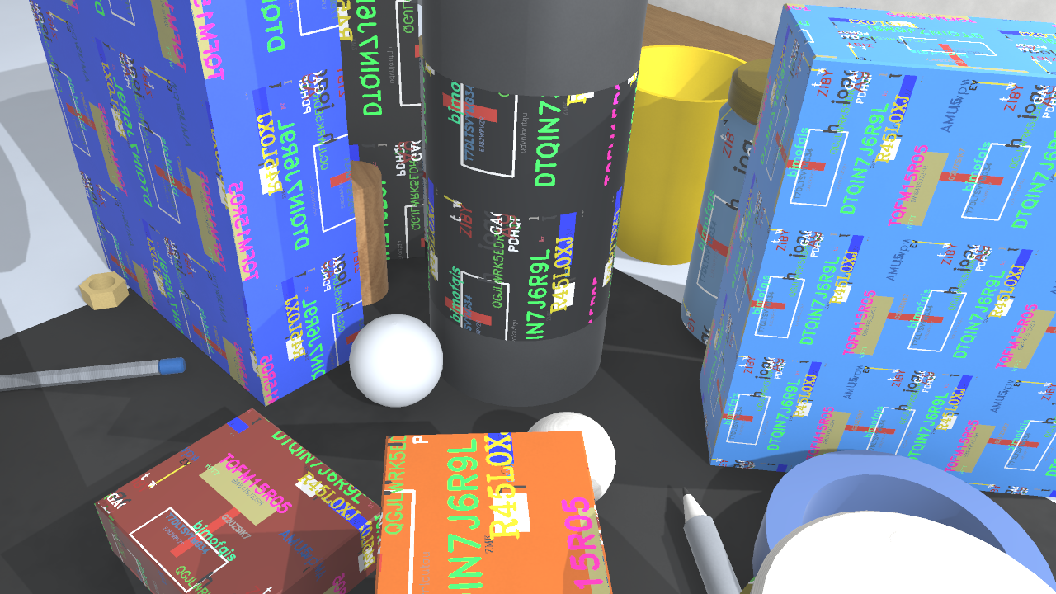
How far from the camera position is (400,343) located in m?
0.367

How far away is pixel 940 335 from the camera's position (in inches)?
12.59

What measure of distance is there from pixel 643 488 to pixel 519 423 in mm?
65

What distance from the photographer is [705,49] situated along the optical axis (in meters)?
0.493

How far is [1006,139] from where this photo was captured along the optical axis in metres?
0.273

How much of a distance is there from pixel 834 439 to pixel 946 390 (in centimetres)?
4.8

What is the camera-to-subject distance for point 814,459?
34.4 cm

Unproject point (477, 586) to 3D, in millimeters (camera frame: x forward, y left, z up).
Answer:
(228, 14, -79)

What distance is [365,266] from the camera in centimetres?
44.0

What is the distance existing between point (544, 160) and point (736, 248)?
9.5 centimetres

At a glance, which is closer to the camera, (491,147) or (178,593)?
(178,593)

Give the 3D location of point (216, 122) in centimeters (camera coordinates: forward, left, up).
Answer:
(30.5, 11.4, 6.4)

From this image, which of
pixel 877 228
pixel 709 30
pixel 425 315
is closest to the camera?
pixel 877 228

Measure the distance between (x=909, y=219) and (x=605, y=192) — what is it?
0.115 m

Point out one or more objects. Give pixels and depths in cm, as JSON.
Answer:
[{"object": "nut", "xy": [104, 290], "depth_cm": 43.7}, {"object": "cup", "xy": [671, 149], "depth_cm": 44.9}]

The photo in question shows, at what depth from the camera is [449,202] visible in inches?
13.63

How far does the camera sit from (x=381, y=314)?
449 millimetres

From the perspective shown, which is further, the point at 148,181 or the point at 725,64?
the point at 725,64
